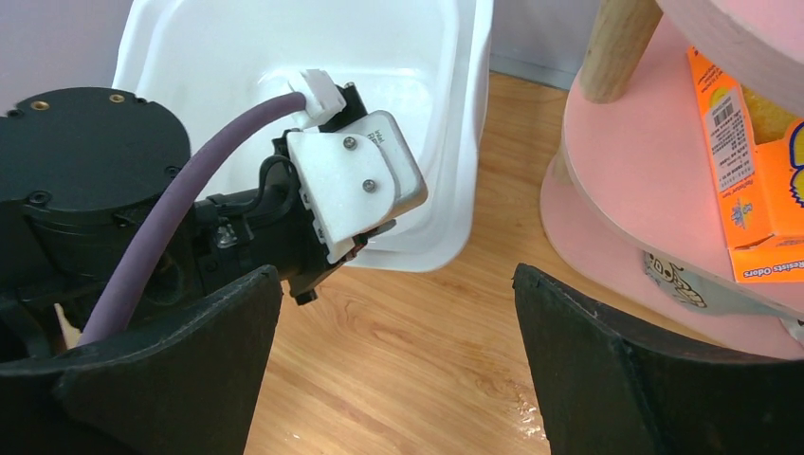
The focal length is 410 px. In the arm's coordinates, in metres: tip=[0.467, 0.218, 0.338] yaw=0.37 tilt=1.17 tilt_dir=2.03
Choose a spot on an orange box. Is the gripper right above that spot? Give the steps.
Orange box: at (749, 161)
Where the gripper would land: (459, 320)
Offset right in the image ≈ 0.171 m
Offset up in the image ≈ 0.063 m
Image right, in the arm's axes = (cos(yaw), sin(yaw)) = (cos(0.37), sin(0.37)) = (0.932, 0.362)
Image up, in the arm's axes = (-sin(yaw), cos(yaw)) = (-0.362, 0.932)
Move = offset right × image right + offset up × image up = 0.171 × (0.932, 0.362) + 0.063 × (-0.362, 0.932) = (0.137, 0.121) m
Target = tip + move = (0.467, 0.218) + (0.137, 0.121) = (0.604, 0.339) m
Length of the move = √(0.137² + 0.121²) = 0.183 m
Lined up (within 0.02 m)? 0.183 ≥ 0.02, so no
